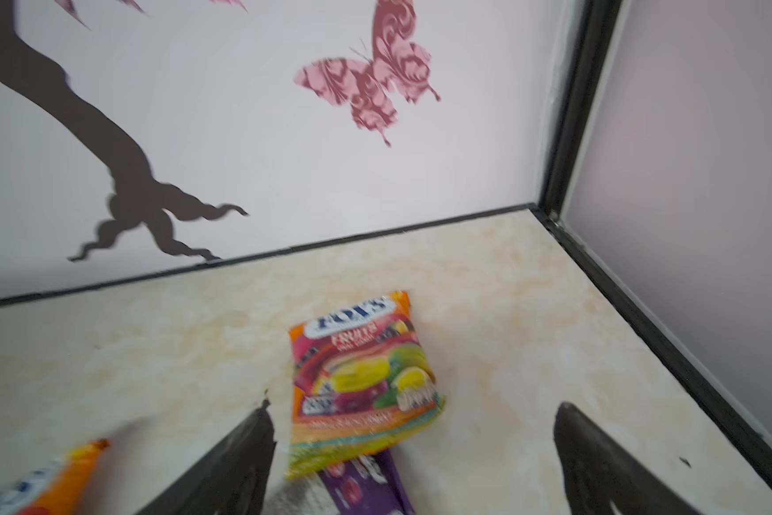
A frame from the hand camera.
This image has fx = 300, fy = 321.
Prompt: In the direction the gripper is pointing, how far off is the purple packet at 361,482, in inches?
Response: 2.4 in.

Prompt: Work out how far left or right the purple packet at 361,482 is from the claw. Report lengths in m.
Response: Left 0.035 m.

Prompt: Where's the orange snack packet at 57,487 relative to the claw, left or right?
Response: Left.

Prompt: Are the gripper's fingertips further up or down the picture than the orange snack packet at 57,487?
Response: Up.

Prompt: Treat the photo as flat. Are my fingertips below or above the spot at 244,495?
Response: Above.

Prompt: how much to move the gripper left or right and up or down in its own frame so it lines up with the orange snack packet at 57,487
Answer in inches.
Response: Left 9.8 in, down 5.8 in.

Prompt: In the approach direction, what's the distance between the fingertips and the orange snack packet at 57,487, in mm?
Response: 59 mm.

